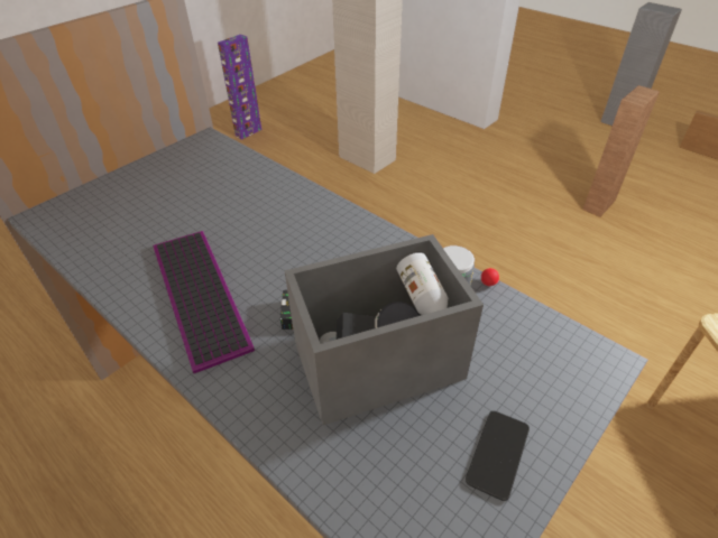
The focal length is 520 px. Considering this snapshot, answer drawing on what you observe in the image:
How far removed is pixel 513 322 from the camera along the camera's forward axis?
1.143 meters

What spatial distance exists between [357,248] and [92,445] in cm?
119.9

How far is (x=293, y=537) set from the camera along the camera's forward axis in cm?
154.7

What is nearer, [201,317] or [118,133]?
[201,317]

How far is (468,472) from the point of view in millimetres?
890

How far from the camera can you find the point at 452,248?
3.793 ft

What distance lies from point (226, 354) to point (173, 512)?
33.07 inches

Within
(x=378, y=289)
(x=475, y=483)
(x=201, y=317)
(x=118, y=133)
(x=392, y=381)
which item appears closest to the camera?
(x=475, y=483)

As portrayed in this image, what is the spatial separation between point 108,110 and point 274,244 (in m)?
0.668

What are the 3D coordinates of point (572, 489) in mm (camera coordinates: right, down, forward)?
(675, 697, 1641)

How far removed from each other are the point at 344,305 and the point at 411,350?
20.3cm

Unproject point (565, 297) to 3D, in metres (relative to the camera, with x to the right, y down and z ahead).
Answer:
(0.892, 0.123, 2.239)

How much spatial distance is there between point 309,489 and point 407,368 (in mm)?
266

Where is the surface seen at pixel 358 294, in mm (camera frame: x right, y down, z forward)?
(-1, 51, 1043)

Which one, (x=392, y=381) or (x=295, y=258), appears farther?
(x=295, y=258)

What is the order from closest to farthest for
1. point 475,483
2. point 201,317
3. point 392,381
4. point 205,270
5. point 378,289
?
1. point 475,483
2. point 392,381
3. point 378,289
4. point 201,317
5. point 205,270

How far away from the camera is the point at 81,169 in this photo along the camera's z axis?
1529 millimetres

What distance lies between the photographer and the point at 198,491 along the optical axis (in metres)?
1.650

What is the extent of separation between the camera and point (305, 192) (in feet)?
4.952

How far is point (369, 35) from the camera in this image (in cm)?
244.6

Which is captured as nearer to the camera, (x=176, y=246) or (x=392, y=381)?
(x=392, y=381)

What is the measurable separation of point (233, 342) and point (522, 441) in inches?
23.53

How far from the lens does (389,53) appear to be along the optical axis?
8.397 ft
